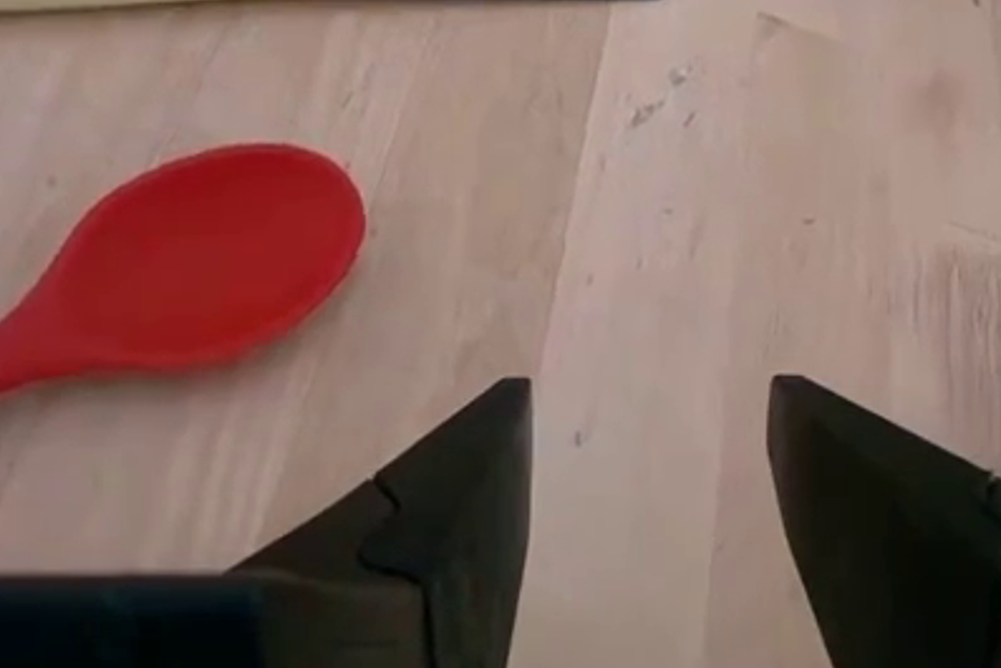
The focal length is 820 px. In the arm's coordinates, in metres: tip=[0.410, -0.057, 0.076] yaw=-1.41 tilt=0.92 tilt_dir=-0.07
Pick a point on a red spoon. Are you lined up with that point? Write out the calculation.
Red spoon: at (208, 253)
Going straight down, the gripper lands at: (519, 526)
Gap right in the picture ≈ -0.070 m
Gap up in the picture ≈ 0.046 m
Picture right, in the arm's axes = (cos(yaw), sin(yaw)) = (cos(-1.41), sin(-1.41)) = (0.160, -0.987)
Picture up, in the arm's axes = (-sin(yaw), cos(yaw)) = (0.987, 0.160)
Move = gap right × picture right + gap up × picture up = -0.070 × (0.160, -0.987) + 0.046 × (0.987, 0.160) = (0.034, 0.076) m
Goal = tip + move = (0.410, -0.057) + (0.034, 0.076) = (0.444, 0.019) m
Distance to move = √(0.034² + 0.076²) = 0.083 m
Lined up (within 0.02 m)? 0.083 ≥ 0.02, so no
